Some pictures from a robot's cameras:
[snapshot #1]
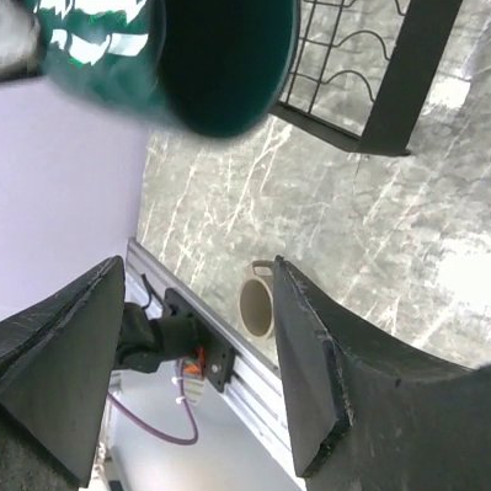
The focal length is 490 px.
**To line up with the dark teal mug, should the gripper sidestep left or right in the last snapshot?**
left

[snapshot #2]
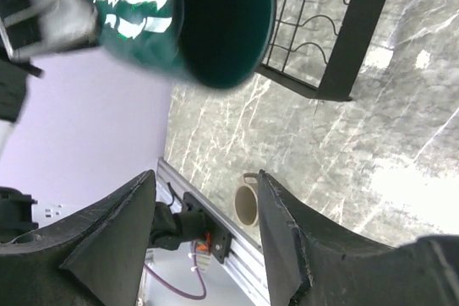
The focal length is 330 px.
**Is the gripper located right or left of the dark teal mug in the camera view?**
right

